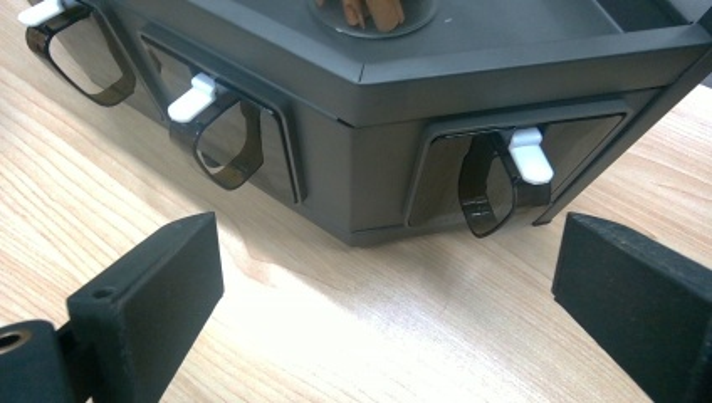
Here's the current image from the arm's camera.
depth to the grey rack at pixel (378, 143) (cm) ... 13.1
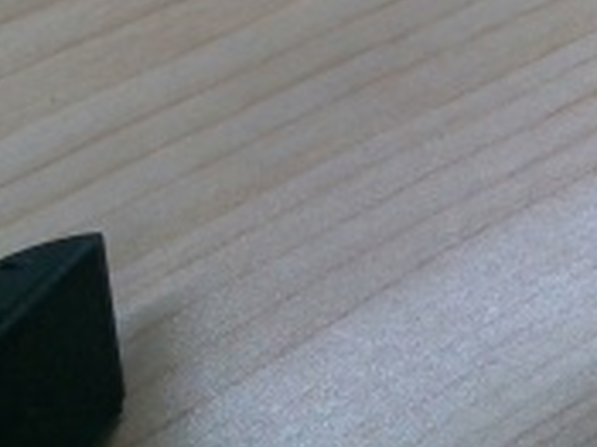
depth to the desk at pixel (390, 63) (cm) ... 12.8
